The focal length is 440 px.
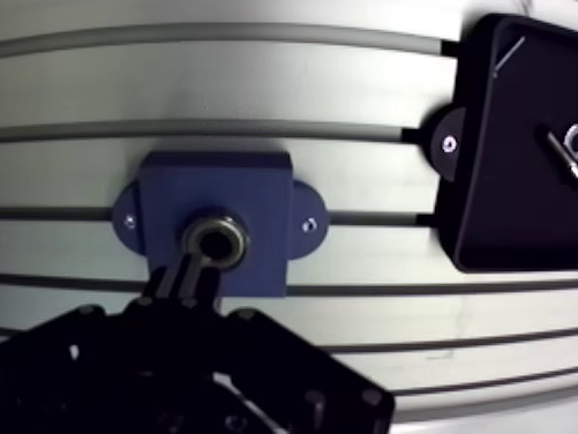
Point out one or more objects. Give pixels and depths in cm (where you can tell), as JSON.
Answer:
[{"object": "silver metal ring bearing", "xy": [230, 234]}, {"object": "small metal bolt", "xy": [567, 159], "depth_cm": 22.3}, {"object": "black shallow rectangular tray", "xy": [532, 219], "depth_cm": 25.5}]

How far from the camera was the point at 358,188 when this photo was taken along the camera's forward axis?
0.242m

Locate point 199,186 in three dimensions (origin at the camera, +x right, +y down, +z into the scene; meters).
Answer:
(-0.043, -0.015, 0.210)

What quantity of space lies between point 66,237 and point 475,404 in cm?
34.8

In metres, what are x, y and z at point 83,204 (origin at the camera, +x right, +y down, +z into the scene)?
(-0.118, -0.008, 0.235)

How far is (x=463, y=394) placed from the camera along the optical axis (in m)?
0.330

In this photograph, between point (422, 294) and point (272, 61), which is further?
point (422, 294)

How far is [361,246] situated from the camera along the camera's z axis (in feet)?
0.847

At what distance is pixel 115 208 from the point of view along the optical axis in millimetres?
227

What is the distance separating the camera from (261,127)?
229 mm

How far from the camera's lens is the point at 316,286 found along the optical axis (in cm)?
27.5

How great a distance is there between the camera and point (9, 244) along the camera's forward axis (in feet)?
0.797

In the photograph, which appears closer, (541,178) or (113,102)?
(113,102)

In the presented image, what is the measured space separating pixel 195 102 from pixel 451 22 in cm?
13.9

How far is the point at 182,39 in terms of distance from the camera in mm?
203

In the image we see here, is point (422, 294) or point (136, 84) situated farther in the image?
point (422, 294)

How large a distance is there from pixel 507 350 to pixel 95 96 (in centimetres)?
33.7
